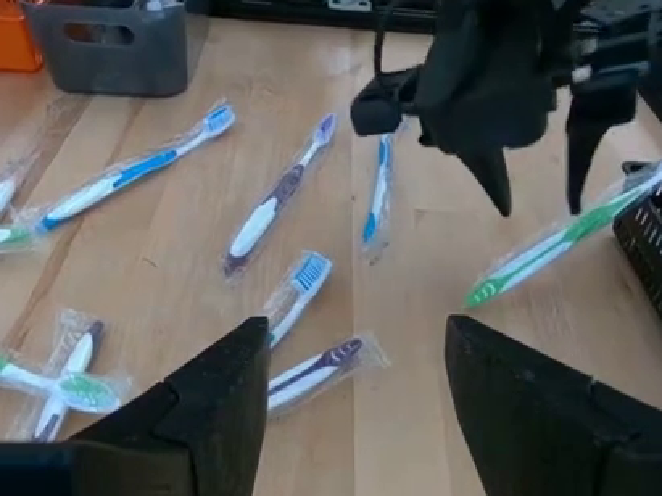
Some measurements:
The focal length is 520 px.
depth at the spot at (485,472) (cm): 9
camera depth of the spot at (366,171) (cm): 42
camera depth of the spot at (493,269) (cm): 36
the spot at (395,417)–the spot at (493,269) distance (cm): 13
d(the spot at (485,472), the spot at (548,371)) (cm): 2
more remote of the spot at (548,371) and the spot at (137,327): spot at (137,327)
camera range to the spot at (297,342) (cm): 30
